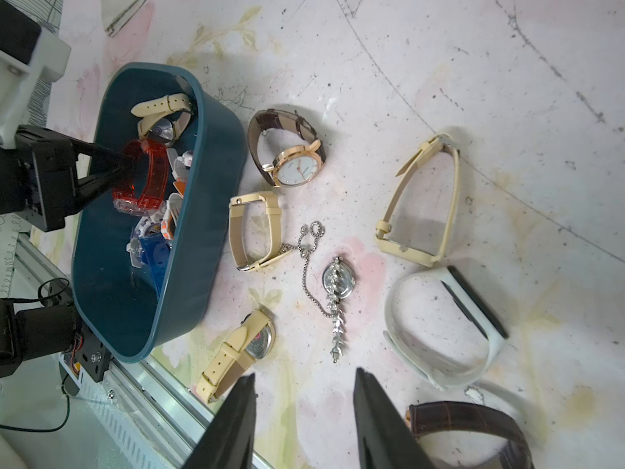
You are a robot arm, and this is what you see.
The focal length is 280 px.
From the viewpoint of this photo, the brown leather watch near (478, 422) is 16 cm away.
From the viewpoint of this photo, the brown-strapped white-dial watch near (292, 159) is 20 cm away.
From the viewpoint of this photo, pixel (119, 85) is 27 cm away.
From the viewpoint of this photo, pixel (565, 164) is 16 cm away.
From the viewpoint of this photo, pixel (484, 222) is 18 cm away.
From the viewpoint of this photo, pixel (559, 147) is 16 cm away.
